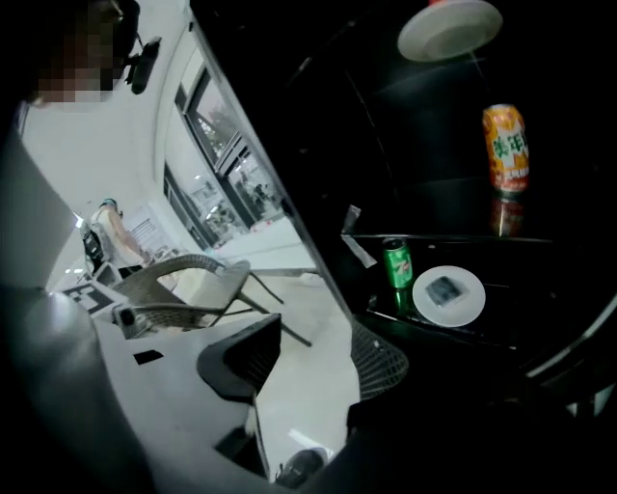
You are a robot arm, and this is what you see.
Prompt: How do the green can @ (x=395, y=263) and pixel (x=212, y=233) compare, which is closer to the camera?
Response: The green can @ (x=395, y=263)

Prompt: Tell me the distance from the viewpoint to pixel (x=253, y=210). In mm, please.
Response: 1393 millimetres

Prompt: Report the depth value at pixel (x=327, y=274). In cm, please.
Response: 22.9 centimetres

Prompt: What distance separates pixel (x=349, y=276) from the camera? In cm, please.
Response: 25.0 centimetres

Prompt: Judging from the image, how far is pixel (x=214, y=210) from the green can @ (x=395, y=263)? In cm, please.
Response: 209.5 centimetres

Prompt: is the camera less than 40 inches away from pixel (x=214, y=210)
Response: Nope

